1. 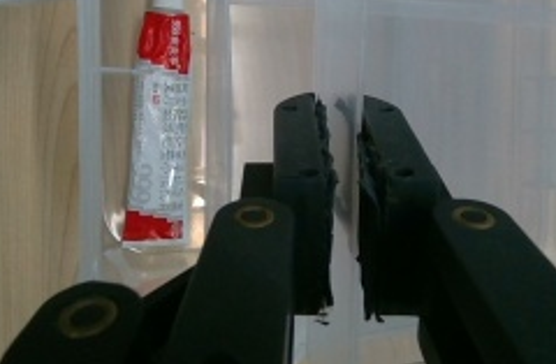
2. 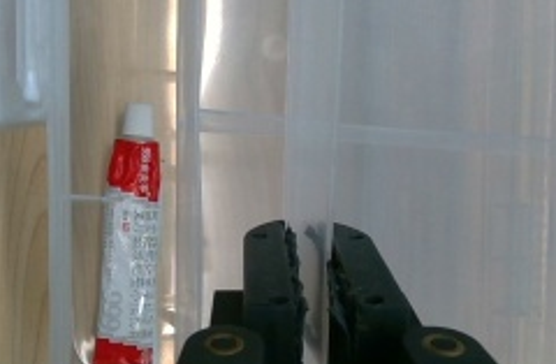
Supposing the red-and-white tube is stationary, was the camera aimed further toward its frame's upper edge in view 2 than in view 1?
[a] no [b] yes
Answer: b
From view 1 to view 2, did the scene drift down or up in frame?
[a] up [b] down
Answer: b
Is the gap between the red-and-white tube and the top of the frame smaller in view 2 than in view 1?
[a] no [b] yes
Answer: a
